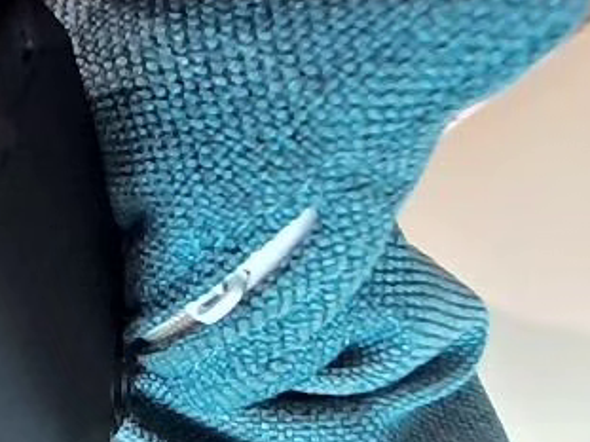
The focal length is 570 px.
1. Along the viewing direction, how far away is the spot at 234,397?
About 8.5 centimetres
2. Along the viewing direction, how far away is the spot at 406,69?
About 6.4 centimetres
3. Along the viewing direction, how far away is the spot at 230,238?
About 7.1 centimetres
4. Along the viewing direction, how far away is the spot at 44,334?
About 6.2 centimetres
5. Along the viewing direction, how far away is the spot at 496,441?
About 10.6 centimetres
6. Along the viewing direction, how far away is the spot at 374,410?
About 9.0 centimetres
